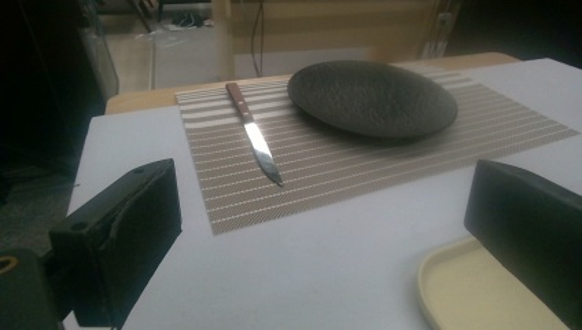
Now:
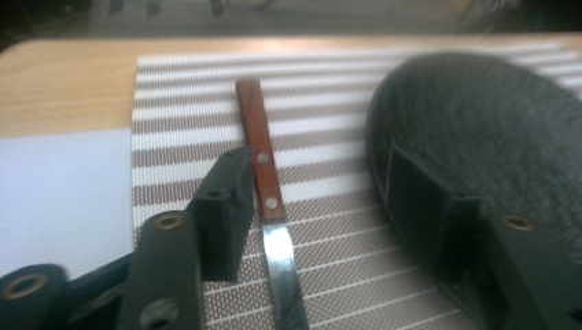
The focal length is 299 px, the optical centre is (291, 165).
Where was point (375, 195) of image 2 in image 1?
[299, 113]
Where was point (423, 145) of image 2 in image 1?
[320, 93]
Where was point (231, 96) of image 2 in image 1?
[224, 93]
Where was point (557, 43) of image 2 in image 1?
[412, 63]
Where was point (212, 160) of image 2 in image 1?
[218, 110]
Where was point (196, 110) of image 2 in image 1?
[208, 98]
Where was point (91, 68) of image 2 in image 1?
[153, 98]
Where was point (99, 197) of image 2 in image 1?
[169, 123]
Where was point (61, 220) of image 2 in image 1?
[154, 130]
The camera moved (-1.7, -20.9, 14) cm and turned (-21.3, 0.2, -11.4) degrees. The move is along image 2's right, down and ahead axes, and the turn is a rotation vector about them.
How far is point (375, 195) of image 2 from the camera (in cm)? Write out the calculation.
Match in image 1: (299, 113)
Lens distortion: small
With the camera's turn undone = (299, 113) rotated by (21.3, -0.2, 11.4) degrees = (323, -12)
Parallax in y = -12 - 195 = -207 px
Pixels from centre = -12 - 165 = -177 px
Depth = (focal length * move down - pixels from centre * move ahead) / parallax = (299 * (-20.9) - (-177) * 14) / (-207) = (-6249.1 - (-2478)) / (-207) = -3771.1 / (-207) = 18.2 cm
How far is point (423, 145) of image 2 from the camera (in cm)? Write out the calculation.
Match in image 1: (320, 93)
Lens distortion: small
With the camera's turn undone = (320, 93) rotated by (21.3, -0.2, 11.4) degrees = (353, -33)
Parallax in y = -33 - 145 = -178 px
Pixels from centre = -33 - 165 = -198 px
Depth = (focal length * move down - pixels from centre * move ahead) / parallax = (299 * (-20.9) - (-198) * 14) / (-178) = (-6249.1 - (-2772)) / (-178) = -3477.1 / (-178) = 19.5 cm
